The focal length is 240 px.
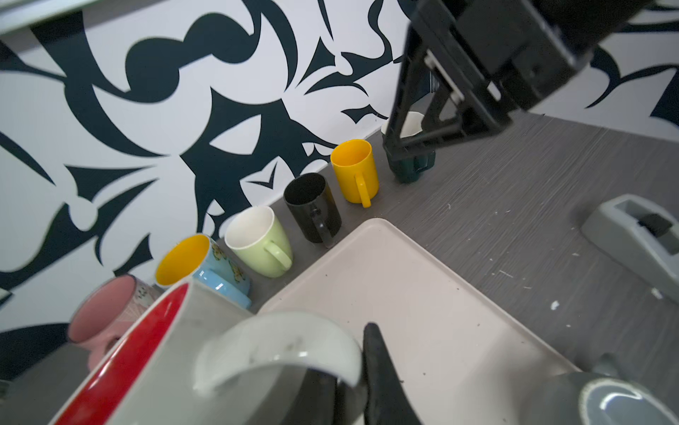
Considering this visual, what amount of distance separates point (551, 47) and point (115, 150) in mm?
570

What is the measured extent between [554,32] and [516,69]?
0.017 meters

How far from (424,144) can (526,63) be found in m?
0.064

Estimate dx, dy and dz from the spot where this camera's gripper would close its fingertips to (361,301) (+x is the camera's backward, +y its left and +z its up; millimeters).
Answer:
(-259, -20, -85)

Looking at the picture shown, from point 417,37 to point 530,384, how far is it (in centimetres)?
32.4

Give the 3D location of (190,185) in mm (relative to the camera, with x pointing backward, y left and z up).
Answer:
(-492, 329, 34)

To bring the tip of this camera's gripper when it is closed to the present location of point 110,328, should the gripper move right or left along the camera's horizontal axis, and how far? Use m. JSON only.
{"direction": "left", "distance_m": 0.296}

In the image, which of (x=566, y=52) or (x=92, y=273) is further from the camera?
(x=92, y=273)

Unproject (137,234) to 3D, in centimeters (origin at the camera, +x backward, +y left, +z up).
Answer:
(-47.3, 42.2, -5.8)

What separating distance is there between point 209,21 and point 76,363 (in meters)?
0.597

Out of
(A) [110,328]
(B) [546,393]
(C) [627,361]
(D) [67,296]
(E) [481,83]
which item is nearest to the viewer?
(E) [481,83]

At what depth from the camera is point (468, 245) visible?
0.370 m

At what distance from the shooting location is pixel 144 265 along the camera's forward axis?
1.647ft

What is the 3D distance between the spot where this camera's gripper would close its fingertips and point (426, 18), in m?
0.135

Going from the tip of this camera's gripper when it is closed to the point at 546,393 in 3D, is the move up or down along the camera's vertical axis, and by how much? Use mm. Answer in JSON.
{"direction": "down", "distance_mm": 103}

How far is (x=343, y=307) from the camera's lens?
0.353 meters

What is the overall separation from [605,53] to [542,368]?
1.809ft

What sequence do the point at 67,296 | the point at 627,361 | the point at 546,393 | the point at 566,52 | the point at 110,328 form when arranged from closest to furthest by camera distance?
the point at 566,52 → the point at 546,393 → the point at 627,361 → the point at 110,328 → the point at 67,296

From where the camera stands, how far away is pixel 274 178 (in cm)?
59.1

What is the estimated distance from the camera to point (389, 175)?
528 millimetres

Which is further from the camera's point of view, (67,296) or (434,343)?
(67,296)

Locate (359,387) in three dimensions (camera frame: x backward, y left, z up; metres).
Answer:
(-0.070, -0.003, -0.051)

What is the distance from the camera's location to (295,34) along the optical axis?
492 mm

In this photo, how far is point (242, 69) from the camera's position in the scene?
46.4 cm

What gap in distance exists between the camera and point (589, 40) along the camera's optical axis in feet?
0.334

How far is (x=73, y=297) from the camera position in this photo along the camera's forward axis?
45.3 centimetres

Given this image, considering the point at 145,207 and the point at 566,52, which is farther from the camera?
the point at 145,207
